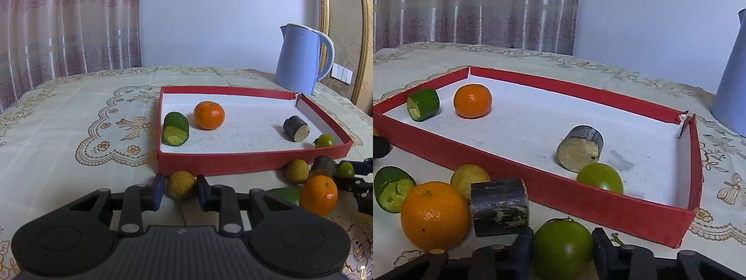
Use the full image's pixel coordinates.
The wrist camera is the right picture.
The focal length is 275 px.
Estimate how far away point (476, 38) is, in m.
0.980
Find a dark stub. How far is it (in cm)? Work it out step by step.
Position in the image: (500, 207)
Edges: (471, 210), (528, 204)
Span in pixels = sqrt((528 - 471)^2 + (210 - 204)^2) = 57 px
Actual span ≈ 3.2 cm
Distance from the camera = focal length * actual span / span in pixels = 275 * 3.2 / 57 = 15.4 cm
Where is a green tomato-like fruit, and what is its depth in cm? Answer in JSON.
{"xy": [562, 250], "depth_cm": 11.9}
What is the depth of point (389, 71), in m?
0.451
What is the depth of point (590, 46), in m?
1.258
